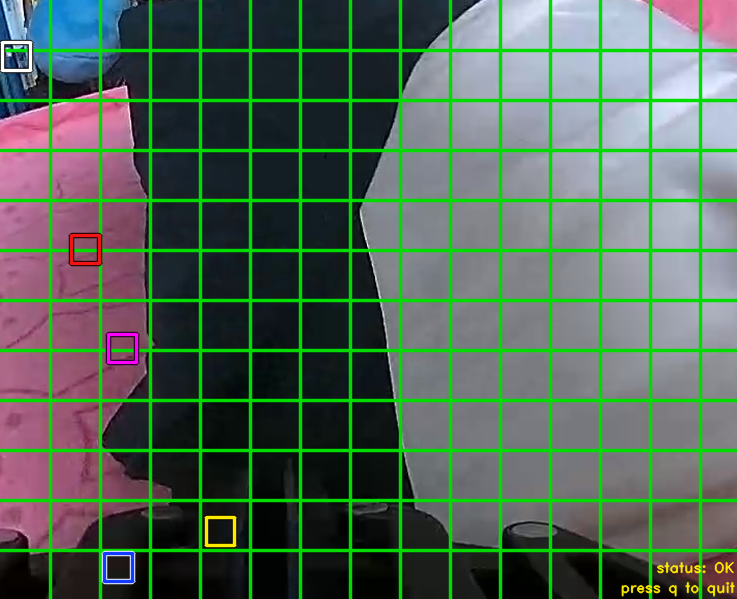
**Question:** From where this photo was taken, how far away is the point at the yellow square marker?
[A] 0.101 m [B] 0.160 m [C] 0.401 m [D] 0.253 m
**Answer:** [A]

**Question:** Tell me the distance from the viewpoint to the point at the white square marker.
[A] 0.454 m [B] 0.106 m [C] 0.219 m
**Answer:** [A]

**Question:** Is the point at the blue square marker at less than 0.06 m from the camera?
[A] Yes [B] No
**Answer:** [B]

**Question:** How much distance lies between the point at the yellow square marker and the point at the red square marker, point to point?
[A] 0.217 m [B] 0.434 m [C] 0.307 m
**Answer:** [A]

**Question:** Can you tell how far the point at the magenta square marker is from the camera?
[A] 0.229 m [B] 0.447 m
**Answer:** [A]

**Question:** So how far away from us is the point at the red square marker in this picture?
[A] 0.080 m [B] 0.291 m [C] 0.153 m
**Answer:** [B]

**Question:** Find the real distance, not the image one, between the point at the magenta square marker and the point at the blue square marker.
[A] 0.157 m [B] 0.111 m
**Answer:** [A]

